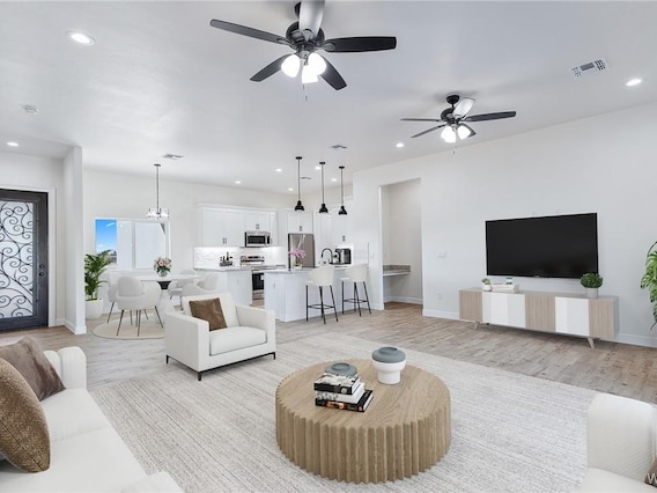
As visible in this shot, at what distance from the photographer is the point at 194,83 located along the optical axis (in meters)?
3.67

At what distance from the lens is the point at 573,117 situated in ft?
15.2

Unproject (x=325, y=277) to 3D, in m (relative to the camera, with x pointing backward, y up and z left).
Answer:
(-6.25, -0.54, 0.04)

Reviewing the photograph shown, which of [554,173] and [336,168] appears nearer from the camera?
[554,173]

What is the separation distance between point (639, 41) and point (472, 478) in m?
3.69

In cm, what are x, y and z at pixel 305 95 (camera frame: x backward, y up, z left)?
(-384, 165, 24)

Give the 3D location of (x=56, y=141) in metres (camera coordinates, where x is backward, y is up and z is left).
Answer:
(-5.53, 1.60, 4.14)

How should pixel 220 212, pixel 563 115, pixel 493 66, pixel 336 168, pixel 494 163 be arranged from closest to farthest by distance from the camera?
pixel 493 66 → pixel 563 115 → pixel 494 163 → pixel 336 168 → pixel 220 212

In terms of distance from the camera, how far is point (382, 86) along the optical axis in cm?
372

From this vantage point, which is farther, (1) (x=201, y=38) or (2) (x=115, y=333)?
(2) (x=115, y=333)

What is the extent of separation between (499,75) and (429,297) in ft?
13.5

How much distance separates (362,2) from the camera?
8.08 feet

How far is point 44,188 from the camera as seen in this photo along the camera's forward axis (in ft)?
21.3

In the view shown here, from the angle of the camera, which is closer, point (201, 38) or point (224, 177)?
point (201, 38)

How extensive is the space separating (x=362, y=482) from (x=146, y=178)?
26.9 ft

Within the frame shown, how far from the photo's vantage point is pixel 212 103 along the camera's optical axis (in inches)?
163

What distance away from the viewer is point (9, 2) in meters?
2.49

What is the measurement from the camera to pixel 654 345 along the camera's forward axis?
4.19 metres

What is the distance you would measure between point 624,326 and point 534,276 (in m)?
1.21

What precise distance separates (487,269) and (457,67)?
3.43 meters

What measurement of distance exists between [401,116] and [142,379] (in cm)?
430

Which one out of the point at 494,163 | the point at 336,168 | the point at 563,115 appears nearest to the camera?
the point at 563,115

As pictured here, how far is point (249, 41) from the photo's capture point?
116 inches
